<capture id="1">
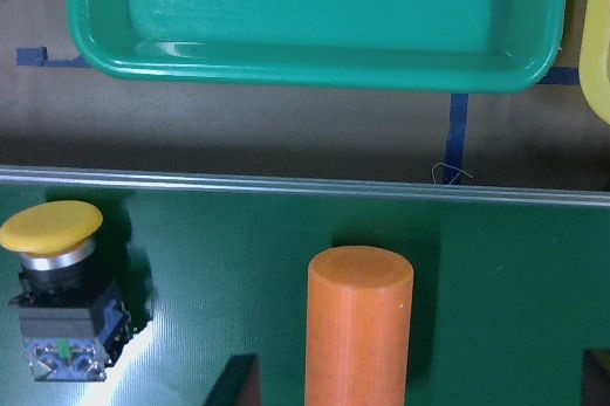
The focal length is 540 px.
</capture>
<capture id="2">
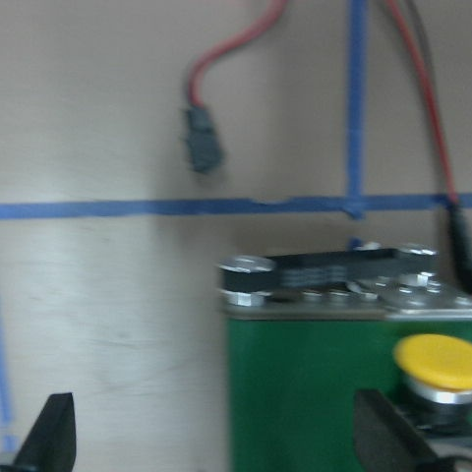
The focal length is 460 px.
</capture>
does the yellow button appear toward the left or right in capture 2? right
